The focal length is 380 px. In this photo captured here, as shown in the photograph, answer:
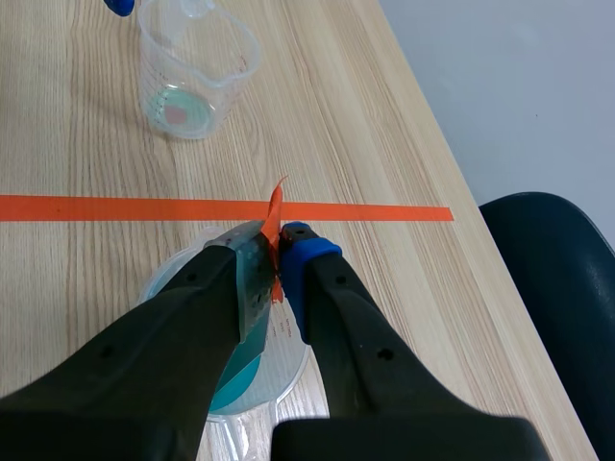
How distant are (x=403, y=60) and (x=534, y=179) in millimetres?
597

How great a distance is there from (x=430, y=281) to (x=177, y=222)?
10.44 inches

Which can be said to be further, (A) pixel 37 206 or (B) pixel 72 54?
(B) pixel 72 54

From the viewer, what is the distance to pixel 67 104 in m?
0.304

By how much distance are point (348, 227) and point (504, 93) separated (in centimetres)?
71.2

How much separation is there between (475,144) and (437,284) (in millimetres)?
715

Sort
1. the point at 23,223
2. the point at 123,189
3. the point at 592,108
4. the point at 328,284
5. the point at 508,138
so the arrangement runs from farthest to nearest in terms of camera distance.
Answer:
1. the point at 508,138
2. the point at 592,108
3. the point at 123,189
4. the point at 23,223
5. the point at 328,284

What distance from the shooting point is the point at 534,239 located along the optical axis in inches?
19.69

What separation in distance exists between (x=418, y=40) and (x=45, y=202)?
854mm

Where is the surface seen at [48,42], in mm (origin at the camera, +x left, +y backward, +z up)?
(231, -323, 162)

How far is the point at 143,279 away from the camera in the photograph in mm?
268

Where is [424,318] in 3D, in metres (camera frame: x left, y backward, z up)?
(-0.112, -0.378, -0.091)

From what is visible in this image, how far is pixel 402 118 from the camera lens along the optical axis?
1.749 feet

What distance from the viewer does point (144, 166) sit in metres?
0.310

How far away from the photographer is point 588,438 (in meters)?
0.439

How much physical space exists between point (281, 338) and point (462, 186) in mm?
392

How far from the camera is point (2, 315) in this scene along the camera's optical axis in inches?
8.70

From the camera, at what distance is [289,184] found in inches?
14.86

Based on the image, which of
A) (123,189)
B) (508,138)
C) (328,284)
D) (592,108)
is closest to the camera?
(328,284)

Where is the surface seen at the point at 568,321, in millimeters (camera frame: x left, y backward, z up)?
(-321, -468, -117)

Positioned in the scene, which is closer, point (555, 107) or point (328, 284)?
point (328, 284)

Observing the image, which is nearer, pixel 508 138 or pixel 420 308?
pixel 420 308

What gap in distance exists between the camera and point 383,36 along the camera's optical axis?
2.049 feet
